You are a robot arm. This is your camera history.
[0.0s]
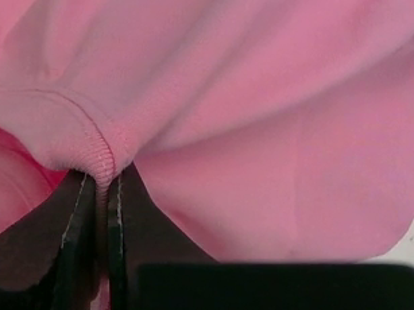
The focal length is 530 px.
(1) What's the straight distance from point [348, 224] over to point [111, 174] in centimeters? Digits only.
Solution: 15.1
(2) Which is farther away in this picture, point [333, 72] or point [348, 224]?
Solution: point [348, 224]
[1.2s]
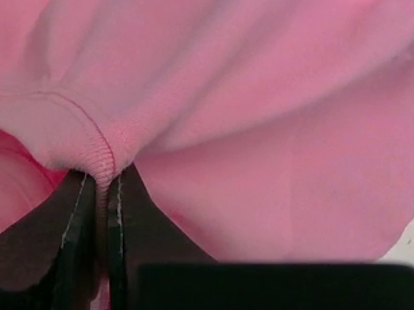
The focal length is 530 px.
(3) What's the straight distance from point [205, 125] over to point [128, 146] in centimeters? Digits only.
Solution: 3.1
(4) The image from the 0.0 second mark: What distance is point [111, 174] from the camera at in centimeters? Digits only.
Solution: 12.4
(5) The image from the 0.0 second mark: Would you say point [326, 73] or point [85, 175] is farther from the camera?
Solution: point [326, 73]
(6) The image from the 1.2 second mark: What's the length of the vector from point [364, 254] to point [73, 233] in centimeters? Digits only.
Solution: 19.3
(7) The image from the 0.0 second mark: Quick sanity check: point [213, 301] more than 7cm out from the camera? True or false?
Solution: False.
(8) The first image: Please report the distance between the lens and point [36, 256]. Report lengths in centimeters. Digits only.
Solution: 7.7
